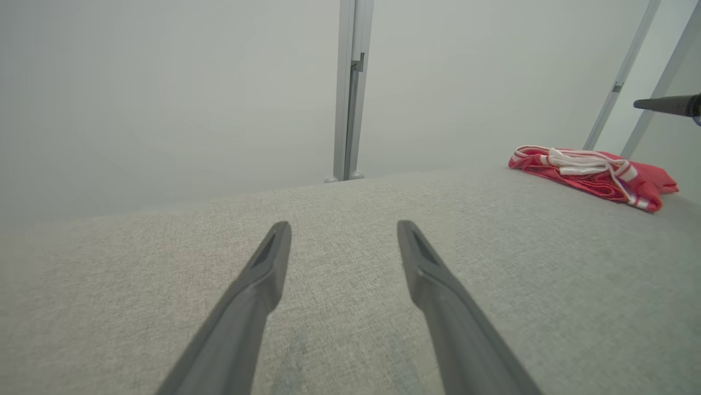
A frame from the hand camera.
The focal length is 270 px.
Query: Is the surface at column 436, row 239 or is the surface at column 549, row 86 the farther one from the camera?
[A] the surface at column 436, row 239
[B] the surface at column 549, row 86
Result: B
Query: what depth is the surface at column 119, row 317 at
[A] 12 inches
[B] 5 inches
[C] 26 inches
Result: B
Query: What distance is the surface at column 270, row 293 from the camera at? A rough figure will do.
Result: 3 inches
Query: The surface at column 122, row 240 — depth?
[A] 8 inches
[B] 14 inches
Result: A
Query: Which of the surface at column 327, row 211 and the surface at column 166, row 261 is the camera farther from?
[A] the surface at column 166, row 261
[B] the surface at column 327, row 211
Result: B
